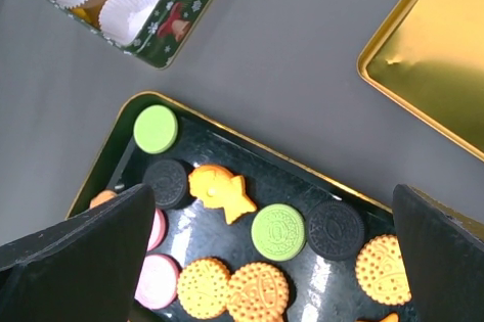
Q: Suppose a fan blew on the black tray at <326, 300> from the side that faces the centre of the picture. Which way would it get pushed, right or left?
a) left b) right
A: b
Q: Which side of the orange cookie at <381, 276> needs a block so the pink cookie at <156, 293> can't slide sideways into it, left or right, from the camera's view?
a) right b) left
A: b
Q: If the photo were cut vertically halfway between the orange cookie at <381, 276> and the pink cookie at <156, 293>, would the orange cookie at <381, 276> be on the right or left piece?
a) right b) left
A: a
